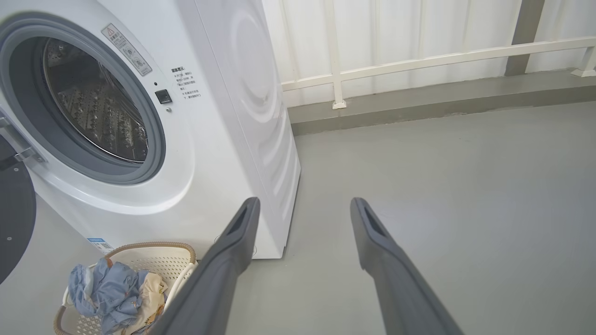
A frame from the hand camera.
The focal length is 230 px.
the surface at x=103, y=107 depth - 56.5 cm
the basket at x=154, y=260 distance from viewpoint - 57.1 cm
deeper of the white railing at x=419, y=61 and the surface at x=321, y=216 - the white railing at x=419, y=61
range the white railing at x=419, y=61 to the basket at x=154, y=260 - 121.4 cm
